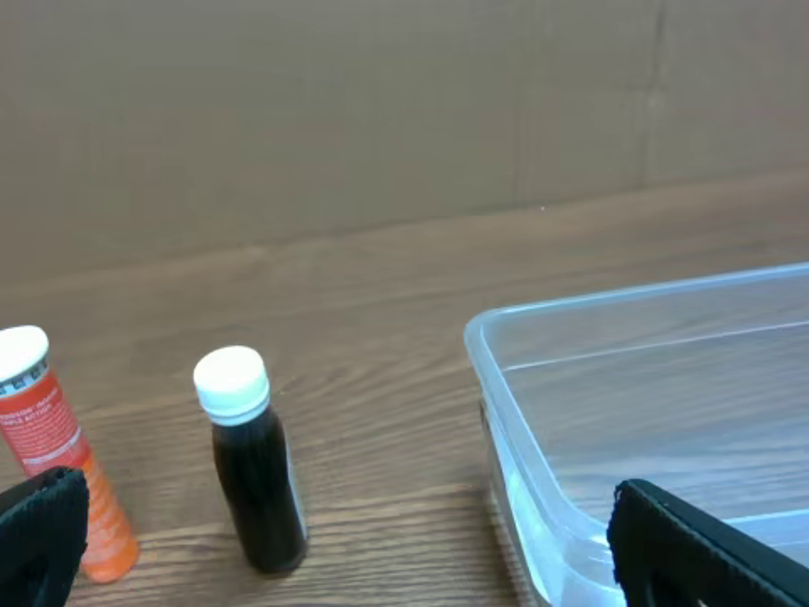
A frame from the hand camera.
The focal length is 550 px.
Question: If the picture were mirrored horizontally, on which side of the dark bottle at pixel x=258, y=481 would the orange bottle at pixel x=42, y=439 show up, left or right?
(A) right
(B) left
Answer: (A)

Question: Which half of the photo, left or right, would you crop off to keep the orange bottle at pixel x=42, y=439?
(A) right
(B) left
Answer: (A)

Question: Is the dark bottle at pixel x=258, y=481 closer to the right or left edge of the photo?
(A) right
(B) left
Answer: (B)

